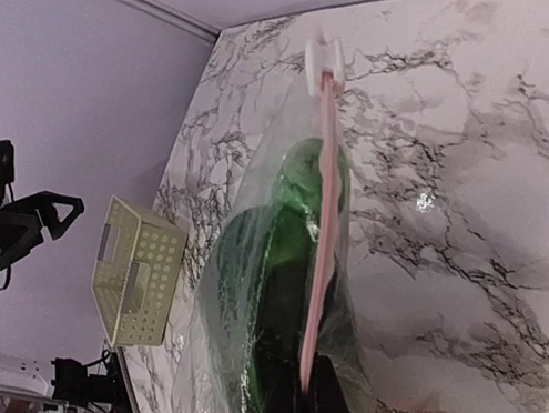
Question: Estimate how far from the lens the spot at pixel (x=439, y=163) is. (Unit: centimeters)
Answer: 24.5 centimeters

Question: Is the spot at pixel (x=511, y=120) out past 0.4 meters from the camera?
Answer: no

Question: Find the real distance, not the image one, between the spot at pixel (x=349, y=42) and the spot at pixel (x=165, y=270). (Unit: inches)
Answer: 16.0 inches

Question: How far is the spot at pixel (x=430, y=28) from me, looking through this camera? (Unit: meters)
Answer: 0.274 meters

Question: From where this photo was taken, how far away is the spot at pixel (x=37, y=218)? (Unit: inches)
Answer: 13.9 inches

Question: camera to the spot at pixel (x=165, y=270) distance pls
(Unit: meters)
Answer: 0.556 meters

